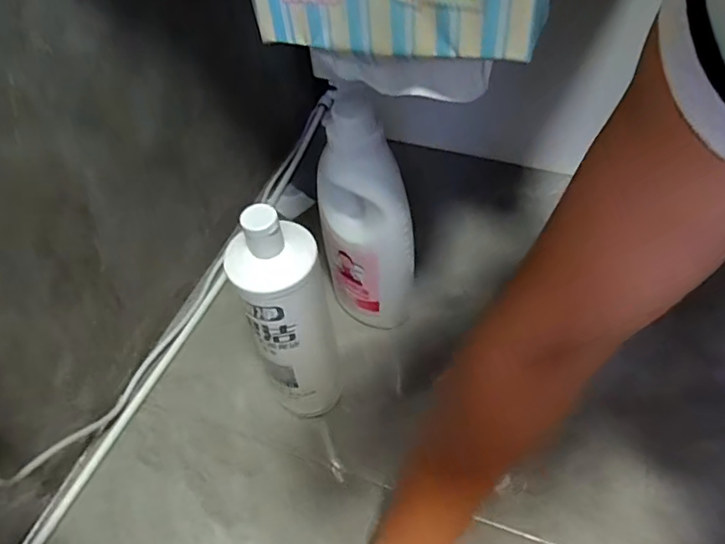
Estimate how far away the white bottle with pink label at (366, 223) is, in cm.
55.1
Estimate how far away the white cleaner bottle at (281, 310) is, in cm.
48.0
